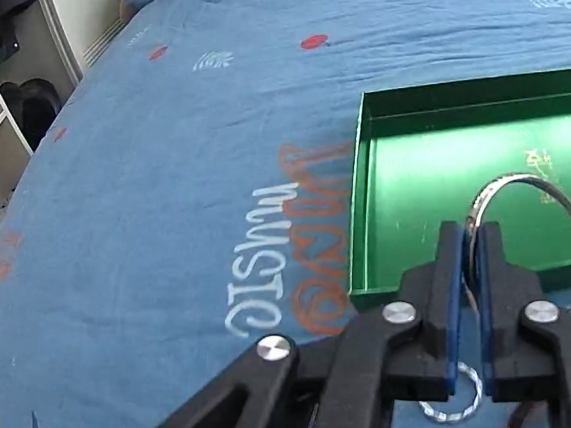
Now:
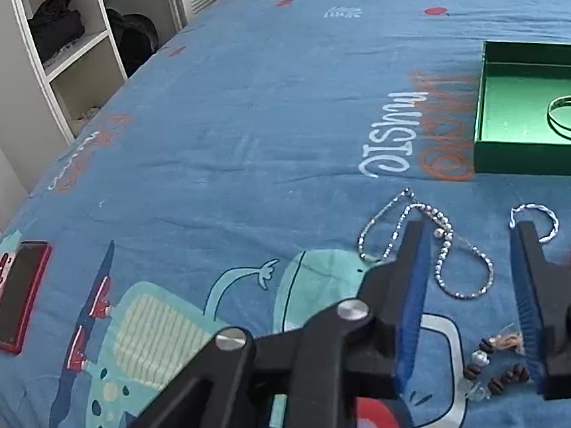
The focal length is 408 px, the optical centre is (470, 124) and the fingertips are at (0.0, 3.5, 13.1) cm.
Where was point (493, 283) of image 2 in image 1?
out of view
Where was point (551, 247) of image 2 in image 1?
[477, 422]
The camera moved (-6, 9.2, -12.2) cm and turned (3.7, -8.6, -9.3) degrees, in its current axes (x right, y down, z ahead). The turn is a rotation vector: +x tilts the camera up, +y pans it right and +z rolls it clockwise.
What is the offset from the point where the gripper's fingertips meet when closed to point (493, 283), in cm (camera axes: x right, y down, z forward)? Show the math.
Same point in image 1: out of view, so can't triangulate
Estimated depth ~ 28.2 cm
Right of the camera ~ 1.6 cm
Down from the camera ~ 11.6 cm
Offset = (right, down, depth) - fingertips = (1.6, 11.6, 28.2) - (0.0, 3.5, 13.1) = (1.6, 8.1, 15.1) cm
Between the fingers? no
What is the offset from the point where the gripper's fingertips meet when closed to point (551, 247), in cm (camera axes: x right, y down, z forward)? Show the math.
Same point in image 1: (477, 422)
Lens distortion: too large to triangulate
Estimated depth ~ 30.4 cm
Right of the camera ~ 6.3 cm
Down from the camera ~ 9.5 cm
Offset = (right, down, depth) - fingertips = (6.3, 9.5, 30.4) - (0.0, 3.5, 13.1) = (6.3, 6.0, 17.3) cm
Between the fingers? no
